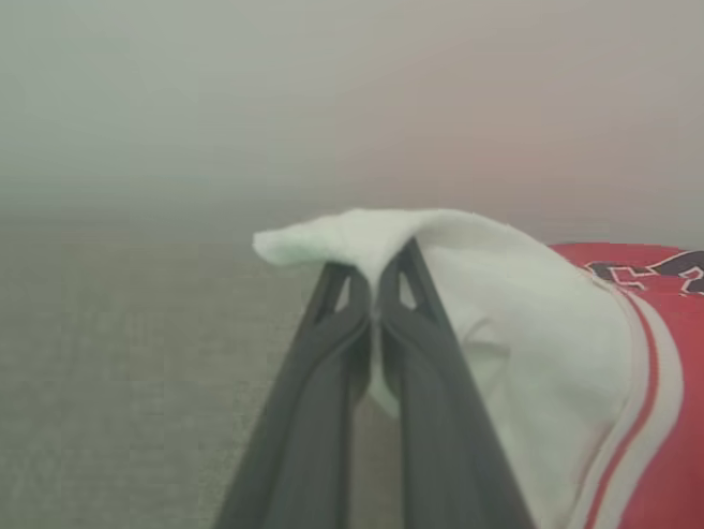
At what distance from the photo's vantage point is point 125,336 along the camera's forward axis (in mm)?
279

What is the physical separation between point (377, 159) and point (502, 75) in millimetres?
129

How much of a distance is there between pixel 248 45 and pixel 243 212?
0.533ft

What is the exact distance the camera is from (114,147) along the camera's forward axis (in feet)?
1.540

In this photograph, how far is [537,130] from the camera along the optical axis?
0.439m

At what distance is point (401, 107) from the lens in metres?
0.430

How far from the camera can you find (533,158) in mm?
458

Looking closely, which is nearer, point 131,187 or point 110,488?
point 110,488

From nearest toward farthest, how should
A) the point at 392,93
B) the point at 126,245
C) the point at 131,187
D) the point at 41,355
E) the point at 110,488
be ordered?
the point at 110,488
the point at 41,355
the point at 126,245
the point at 392,93
the point at 131,187

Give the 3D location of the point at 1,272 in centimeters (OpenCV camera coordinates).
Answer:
(-19.5, 0.3, 30.9)

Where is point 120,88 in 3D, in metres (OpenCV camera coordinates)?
(-0.190, -0.145, 0.432)

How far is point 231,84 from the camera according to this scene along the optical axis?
424 millimetres

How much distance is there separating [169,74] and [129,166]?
0.335ft

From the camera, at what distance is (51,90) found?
1.433ft

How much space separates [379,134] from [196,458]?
302 millimetres

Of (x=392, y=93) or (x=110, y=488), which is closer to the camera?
(x=110, y=488)

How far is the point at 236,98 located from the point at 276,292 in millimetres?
200

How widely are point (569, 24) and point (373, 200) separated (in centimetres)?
22.6

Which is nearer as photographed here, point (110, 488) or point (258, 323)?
point (110, 488)

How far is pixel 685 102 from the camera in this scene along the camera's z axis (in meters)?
0.415

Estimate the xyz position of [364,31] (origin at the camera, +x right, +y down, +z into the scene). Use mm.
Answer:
(9, -181, 390)

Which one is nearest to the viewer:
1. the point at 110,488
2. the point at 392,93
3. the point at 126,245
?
the point at 110,488

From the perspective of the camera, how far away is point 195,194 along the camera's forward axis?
0.498m
